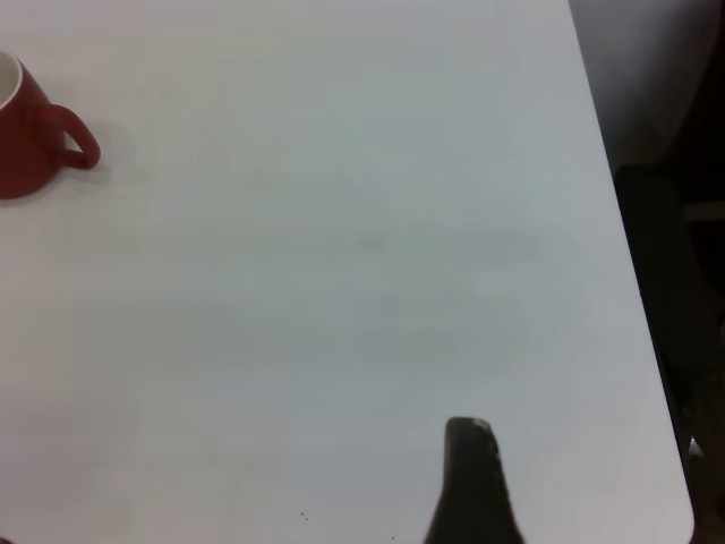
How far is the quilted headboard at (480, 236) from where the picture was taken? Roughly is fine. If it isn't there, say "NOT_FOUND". NOT_FOUND
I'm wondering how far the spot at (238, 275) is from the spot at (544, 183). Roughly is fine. About 26 centimetres.
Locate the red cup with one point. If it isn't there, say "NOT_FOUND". (28, 136)
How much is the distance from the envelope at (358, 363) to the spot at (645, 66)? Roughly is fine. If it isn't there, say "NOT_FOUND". NOT_FOUND
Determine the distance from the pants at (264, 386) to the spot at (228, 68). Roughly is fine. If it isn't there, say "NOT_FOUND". NOT_FOUND
